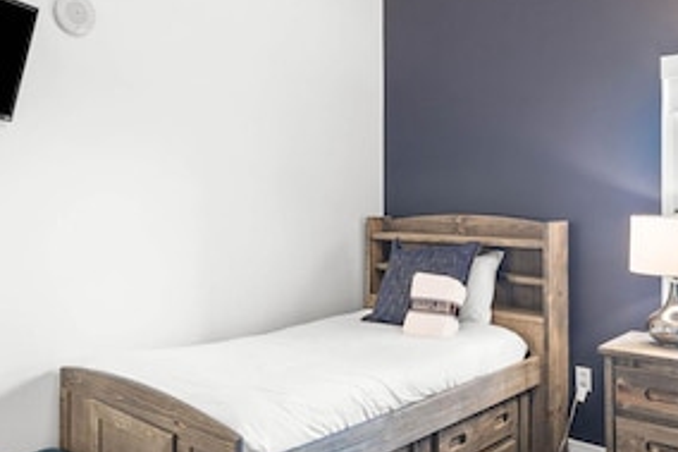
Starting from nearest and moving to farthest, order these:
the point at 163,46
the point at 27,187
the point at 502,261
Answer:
the point at 27,187, the point at 163,46, the point at 502,261

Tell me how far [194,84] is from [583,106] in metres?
1.84

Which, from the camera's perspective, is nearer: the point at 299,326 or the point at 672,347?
the point at 672,347

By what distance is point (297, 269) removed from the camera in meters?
3.57

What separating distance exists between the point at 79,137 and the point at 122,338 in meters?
0.82

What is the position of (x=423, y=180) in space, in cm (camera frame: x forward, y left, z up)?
(391, -47, 27)

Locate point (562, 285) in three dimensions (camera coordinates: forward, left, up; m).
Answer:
(3.29, -1.04, -0.27)

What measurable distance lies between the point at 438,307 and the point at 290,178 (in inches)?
39.5

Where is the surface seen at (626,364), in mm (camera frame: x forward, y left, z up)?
(2754, -1111, -530)

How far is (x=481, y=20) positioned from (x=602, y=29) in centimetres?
65

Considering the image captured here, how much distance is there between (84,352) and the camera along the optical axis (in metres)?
2.62

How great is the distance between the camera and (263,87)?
3350 mm

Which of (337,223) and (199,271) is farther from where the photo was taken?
(337,223)

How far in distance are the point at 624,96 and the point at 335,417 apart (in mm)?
2034

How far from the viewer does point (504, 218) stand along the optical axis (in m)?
3.46

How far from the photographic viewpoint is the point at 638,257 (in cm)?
278

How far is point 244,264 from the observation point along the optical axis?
3.29 meters

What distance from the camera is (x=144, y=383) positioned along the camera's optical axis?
7.27 ft

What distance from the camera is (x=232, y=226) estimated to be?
3221 millimetres

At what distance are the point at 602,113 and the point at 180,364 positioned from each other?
222 cm

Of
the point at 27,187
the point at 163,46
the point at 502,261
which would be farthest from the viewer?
the point at 502,261

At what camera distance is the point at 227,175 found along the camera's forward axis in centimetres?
319

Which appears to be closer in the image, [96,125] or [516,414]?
[96,125]
